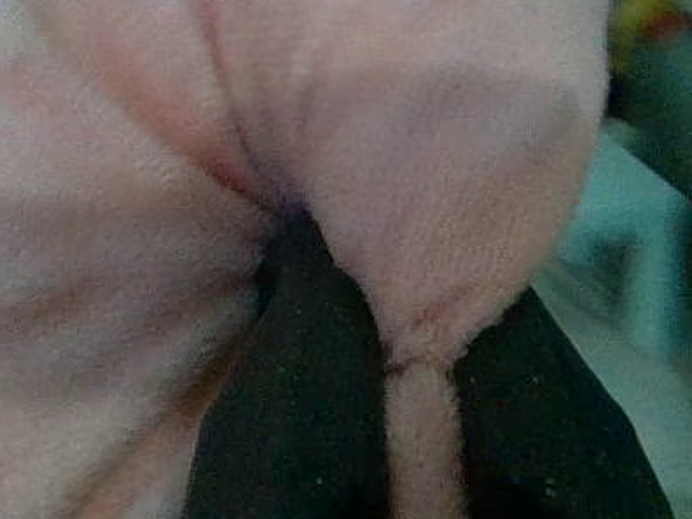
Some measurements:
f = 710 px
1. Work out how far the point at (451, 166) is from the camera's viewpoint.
~6.9 cm.
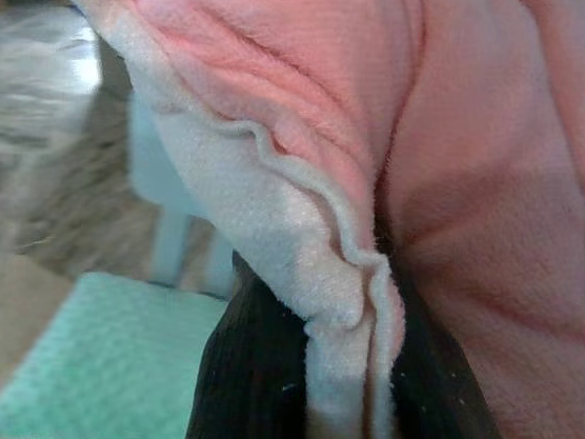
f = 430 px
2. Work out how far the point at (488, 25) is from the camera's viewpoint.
~9.0 cm.
